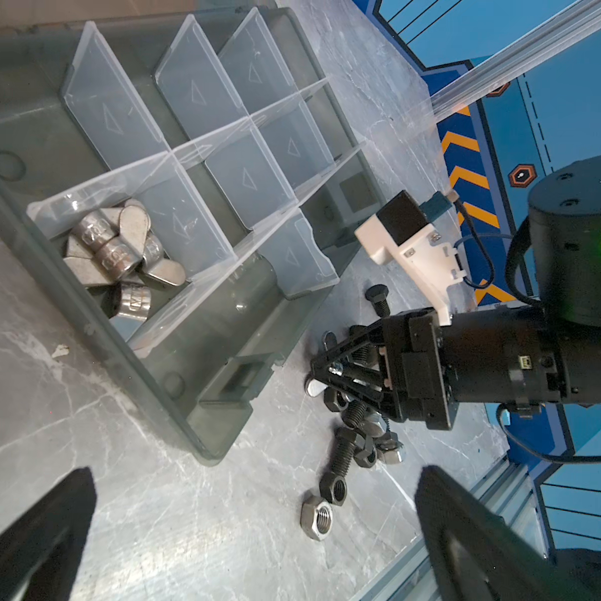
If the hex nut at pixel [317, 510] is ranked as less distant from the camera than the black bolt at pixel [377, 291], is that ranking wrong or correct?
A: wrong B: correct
B
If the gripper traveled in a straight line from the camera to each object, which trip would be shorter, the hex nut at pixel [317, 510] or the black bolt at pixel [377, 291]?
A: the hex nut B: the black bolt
A
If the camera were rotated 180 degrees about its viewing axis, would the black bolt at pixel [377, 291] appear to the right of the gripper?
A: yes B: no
B
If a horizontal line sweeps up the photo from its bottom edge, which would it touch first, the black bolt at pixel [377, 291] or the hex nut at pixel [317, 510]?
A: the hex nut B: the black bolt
A
